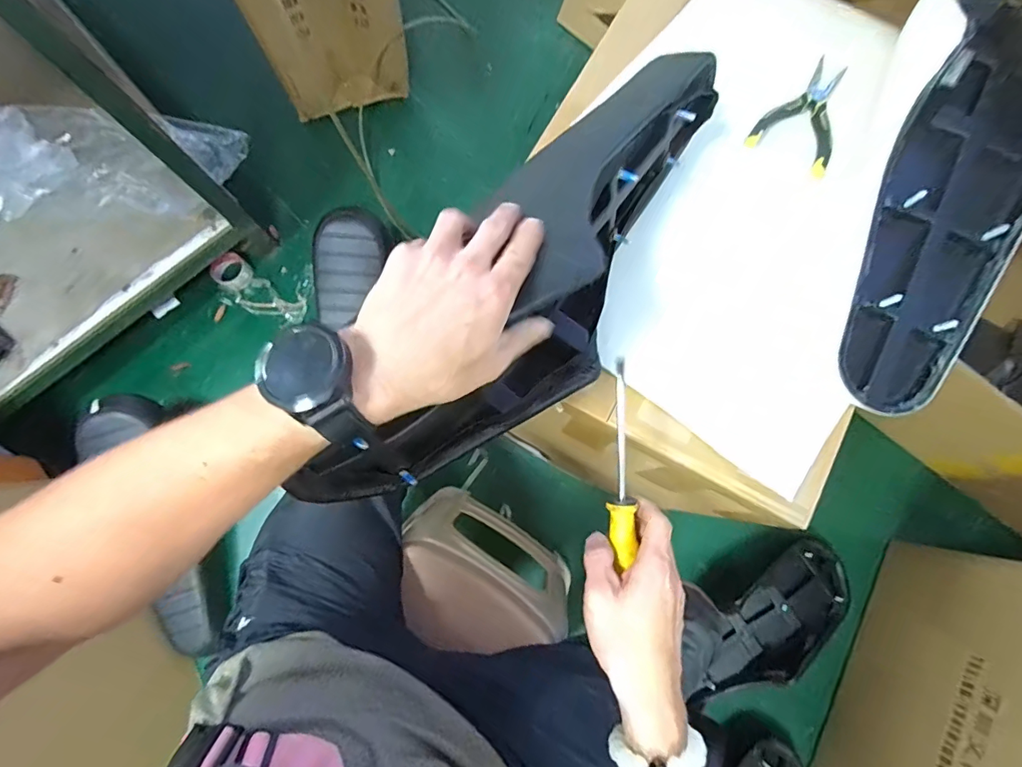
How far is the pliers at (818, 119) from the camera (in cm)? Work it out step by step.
Opposite edges: (744, 145), (846, 69)
Actual size across the line of sight ≈ 15.0 cm
Size in the image = √((846 − 744)² + (145 − 69)²) = 127 px
Focal length ≈ 460 px
Depth = focal length × actual size / size in the image = 460 × 15.0 / 127 = 54.3 cm
